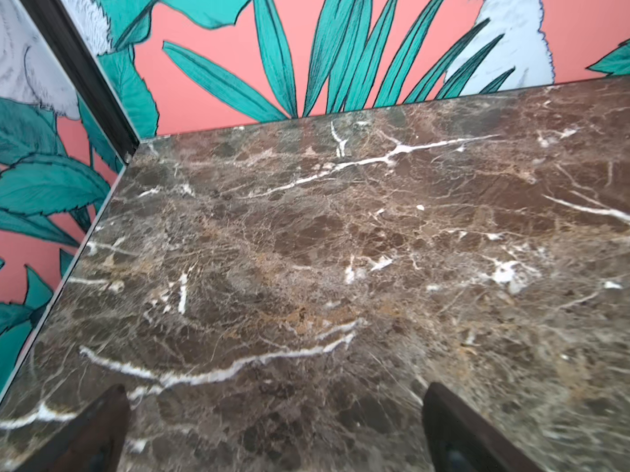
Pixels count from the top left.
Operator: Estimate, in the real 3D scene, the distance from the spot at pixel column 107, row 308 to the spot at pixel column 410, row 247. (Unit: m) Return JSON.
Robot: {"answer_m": 0.280}
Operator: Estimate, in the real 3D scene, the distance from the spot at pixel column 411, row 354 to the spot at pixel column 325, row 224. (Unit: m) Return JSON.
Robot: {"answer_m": 0.129}
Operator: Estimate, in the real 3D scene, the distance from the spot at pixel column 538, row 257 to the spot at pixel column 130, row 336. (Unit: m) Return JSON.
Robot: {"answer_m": 0.339}
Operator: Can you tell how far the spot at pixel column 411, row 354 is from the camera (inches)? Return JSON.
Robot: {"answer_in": 8.8}
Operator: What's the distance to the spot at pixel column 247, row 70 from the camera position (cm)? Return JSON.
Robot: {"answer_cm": 39.6}
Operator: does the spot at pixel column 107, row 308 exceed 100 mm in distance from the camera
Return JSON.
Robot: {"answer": true}
